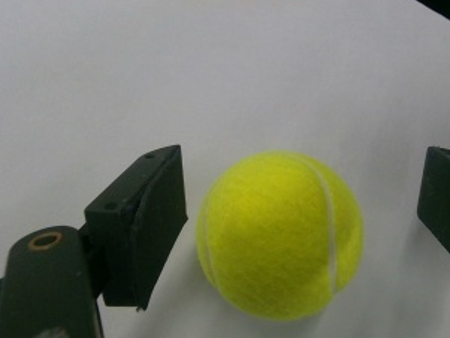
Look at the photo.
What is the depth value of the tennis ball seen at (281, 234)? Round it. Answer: 0.10m
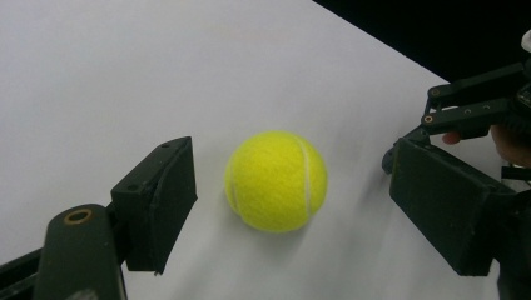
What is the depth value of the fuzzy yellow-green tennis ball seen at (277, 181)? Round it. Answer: 0.15m
